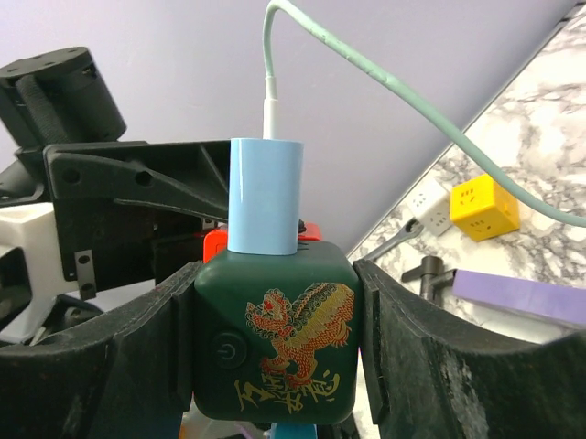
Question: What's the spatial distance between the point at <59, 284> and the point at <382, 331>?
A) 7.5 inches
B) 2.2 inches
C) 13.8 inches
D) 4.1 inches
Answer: A

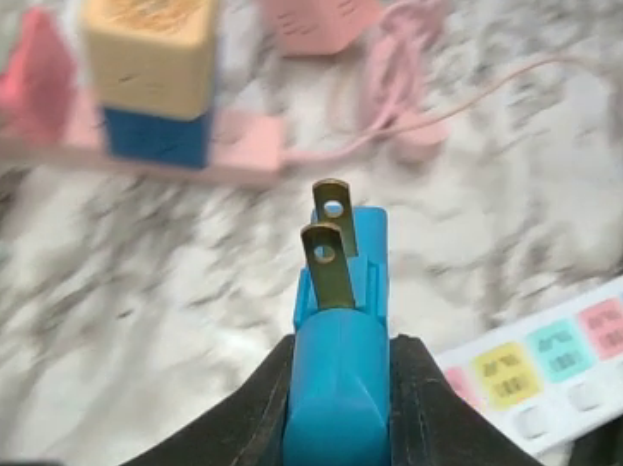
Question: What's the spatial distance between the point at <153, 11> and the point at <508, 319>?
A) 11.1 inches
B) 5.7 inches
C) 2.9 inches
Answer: A

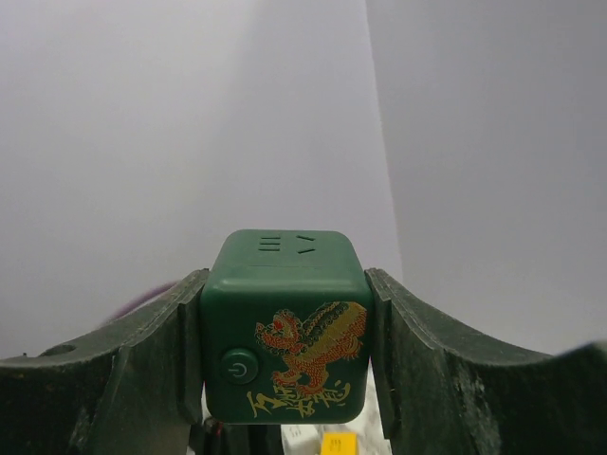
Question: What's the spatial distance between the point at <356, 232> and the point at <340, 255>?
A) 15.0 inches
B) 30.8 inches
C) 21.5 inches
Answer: B

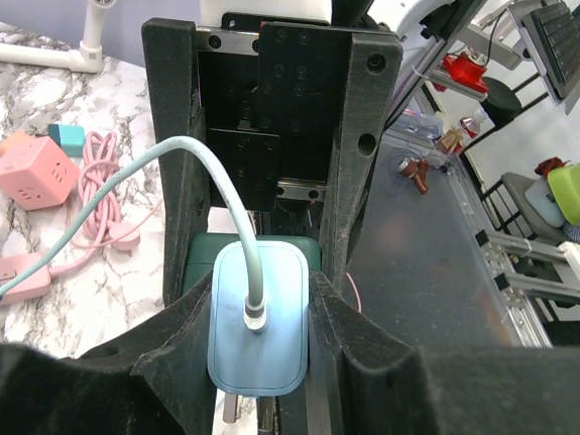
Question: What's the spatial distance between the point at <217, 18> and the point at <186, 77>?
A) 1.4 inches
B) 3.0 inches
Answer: A

